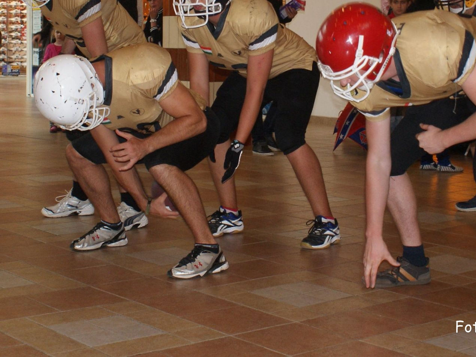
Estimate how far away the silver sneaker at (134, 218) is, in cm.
511.7
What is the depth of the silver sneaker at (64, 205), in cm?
549.6
